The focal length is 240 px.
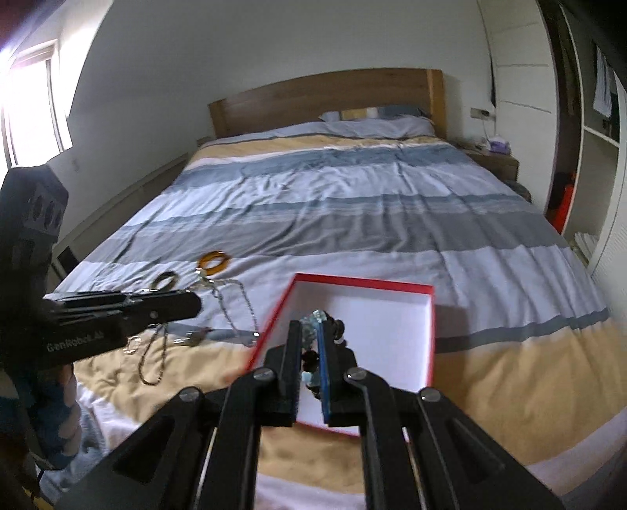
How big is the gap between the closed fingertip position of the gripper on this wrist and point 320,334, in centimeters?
2.1

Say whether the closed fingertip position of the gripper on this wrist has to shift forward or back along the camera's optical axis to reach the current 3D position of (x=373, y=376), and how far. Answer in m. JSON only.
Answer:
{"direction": "back", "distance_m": 0.051}

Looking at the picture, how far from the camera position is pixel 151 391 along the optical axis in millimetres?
258

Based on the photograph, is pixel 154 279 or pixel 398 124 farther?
pixel 398 124

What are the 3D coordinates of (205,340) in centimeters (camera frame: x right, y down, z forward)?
(-16.4, 12.0, 34.2)

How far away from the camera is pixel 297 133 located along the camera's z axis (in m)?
1.374

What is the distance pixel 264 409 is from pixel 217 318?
0.343 meters

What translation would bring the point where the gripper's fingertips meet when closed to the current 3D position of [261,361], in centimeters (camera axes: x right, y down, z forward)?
(-6.3, 8.9, 15.8)

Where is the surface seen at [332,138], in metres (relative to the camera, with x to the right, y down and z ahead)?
(0.132, -0.751, 1.302)

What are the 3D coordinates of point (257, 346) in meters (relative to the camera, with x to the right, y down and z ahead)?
(-0.066, 0.104, 0.287)

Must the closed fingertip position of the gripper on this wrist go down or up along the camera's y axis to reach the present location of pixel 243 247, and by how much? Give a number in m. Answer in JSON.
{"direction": "up", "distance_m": 0.074}

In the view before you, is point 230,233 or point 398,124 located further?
point 398,124

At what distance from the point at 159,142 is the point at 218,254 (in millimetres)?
1893

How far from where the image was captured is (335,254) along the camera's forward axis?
1.480ft

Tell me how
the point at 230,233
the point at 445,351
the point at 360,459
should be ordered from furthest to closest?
the point at 230,233 → the point at 445,351 → the point at 360,459

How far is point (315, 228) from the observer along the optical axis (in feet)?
1.776

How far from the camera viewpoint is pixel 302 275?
0.370 metres

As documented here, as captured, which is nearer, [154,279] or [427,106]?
[154,279]

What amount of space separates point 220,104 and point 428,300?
2.109m

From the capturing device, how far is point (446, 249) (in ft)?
1.318

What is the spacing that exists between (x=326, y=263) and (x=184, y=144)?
2263mm

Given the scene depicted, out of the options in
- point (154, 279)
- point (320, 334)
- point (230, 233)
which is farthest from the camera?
point (230, 233)

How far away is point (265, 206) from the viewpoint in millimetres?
695

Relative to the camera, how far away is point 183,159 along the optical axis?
196.0 centimetres

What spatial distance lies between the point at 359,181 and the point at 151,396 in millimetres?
776

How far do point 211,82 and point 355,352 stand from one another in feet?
7.359

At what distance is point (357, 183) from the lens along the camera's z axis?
2.380ft
